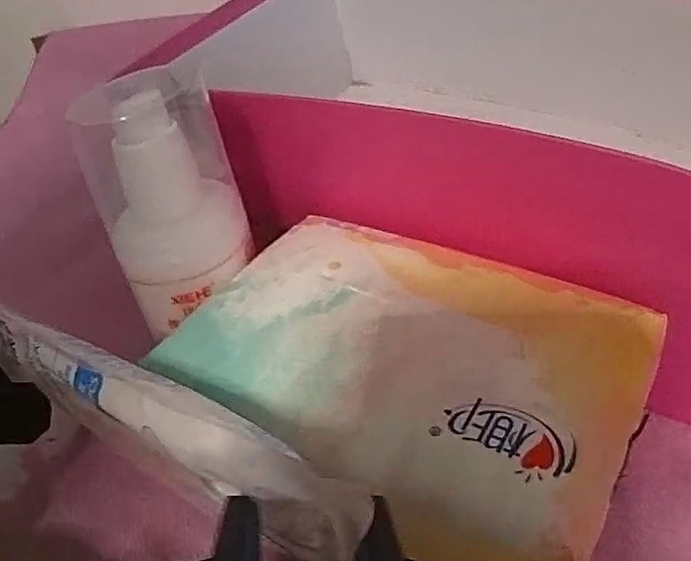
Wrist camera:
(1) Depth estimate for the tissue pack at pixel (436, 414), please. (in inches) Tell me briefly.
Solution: Estimated at 5.3 in.
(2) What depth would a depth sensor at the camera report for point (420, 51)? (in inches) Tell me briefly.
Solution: Approximately 13.7 in.
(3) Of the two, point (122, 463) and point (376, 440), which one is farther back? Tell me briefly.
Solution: Point (122, 463), I'd say.
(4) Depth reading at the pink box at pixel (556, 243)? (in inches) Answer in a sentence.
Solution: It's about 6.6 in away.
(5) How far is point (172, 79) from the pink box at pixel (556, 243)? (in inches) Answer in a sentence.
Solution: It comes to 4.7 in.
